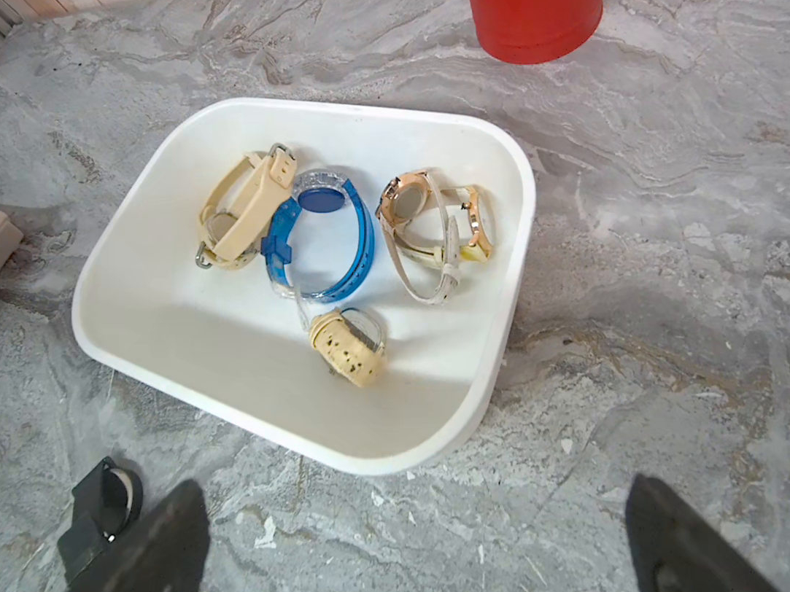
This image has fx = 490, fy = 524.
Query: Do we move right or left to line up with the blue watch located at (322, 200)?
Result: left
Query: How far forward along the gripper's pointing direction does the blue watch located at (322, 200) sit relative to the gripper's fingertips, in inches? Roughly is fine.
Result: 9 inches
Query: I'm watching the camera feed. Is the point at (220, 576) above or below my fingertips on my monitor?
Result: below
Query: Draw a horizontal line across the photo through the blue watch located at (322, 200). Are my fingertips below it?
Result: yes
